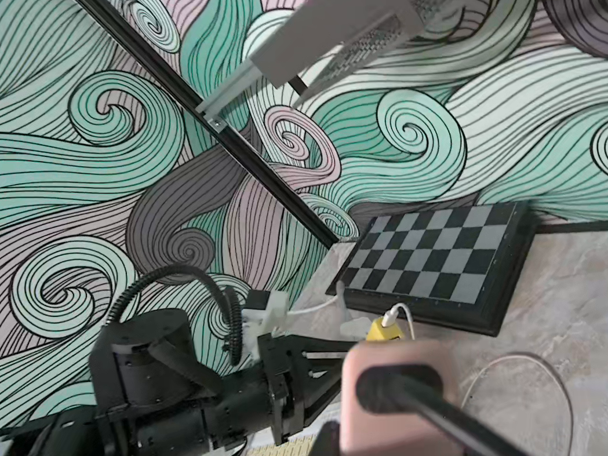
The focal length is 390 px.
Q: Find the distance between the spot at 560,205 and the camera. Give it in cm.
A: Approximately 47.2 centimetres
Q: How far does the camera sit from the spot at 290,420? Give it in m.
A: Approximately 0.399 metres
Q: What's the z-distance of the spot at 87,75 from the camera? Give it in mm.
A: Approximately 798 millimetres
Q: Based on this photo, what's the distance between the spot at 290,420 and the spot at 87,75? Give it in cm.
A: Approximately 68.8 centimetres
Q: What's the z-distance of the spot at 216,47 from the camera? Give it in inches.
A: Approximately 27.4 inches
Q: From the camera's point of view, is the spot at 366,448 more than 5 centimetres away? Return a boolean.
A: True
